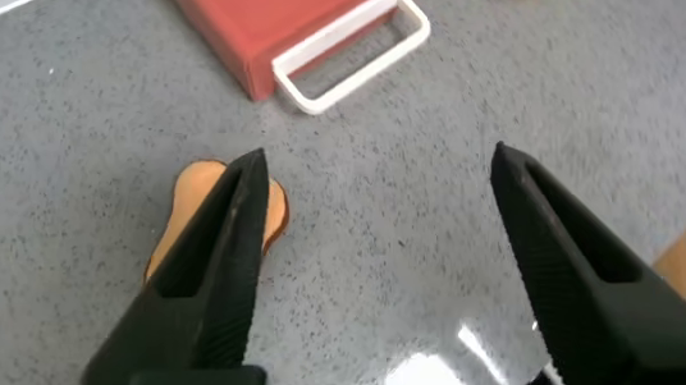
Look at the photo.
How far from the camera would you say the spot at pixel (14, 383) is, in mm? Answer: Around 316 mm
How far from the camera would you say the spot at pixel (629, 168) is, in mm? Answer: Around 410 mm
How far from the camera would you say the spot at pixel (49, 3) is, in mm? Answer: Around 395 mm
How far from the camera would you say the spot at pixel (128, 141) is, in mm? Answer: Around 369 mm
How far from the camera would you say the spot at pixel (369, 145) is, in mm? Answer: Around 389 mm
